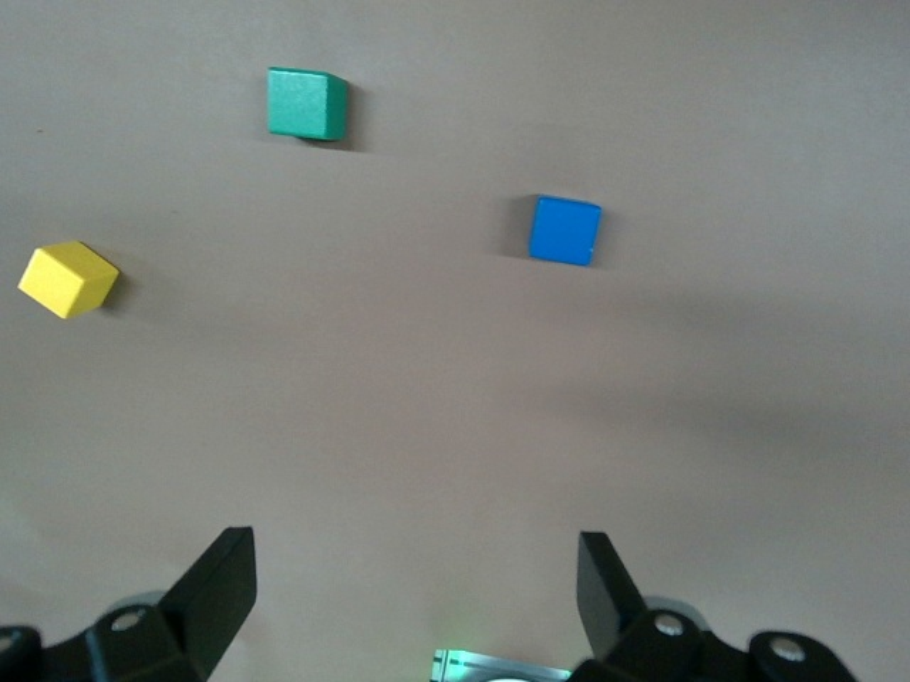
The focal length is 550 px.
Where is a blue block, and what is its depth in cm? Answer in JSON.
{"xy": [563, 233], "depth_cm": 45.3}
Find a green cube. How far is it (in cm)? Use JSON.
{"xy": [307, 100], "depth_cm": 43.3}
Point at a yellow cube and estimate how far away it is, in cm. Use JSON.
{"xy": [67, 277], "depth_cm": 50.2}
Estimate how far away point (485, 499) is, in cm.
59.5
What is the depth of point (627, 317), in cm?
51.6
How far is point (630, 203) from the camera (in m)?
0.48
